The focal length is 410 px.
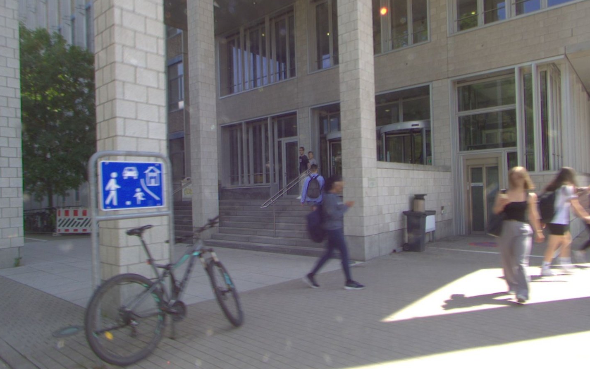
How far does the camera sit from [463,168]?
13079 millimetres

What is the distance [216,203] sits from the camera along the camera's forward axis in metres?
12.4

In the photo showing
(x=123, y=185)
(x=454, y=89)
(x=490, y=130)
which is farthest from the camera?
(x=490, y=130)

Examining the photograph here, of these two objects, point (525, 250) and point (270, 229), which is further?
point (270, 229)

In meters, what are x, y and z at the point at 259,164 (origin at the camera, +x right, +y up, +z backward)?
(-1.71, 0.90, -19.18)

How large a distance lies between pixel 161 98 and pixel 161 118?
0.76 feet

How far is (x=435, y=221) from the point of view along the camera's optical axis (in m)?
11.3

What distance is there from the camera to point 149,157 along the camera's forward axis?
4611 millimetres

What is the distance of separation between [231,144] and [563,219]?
15.7m

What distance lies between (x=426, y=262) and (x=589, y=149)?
36.3 feet

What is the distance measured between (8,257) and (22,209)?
0.99m

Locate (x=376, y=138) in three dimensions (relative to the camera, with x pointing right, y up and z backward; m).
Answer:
(1.78, 0.98, -9.09)

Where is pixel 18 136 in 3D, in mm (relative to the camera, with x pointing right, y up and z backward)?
(-5849, 973, -8229)

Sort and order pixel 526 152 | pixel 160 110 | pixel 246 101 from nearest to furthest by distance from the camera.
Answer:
pixel 160 110
pixel 526 152
pixel 246 101

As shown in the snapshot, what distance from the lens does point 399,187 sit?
32.5 ft

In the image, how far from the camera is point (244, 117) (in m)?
18.5

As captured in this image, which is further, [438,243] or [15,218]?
[438,243]

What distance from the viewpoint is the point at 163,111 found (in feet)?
15.9

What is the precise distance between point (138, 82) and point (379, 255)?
6310 millimetres

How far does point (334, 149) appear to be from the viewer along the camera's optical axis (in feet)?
56.0

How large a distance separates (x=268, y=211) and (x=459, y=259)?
5.80 m

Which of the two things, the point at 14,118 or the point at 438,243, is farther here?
the point at 438,243

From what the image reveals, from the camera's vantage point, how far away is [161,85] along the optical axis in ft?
15.9
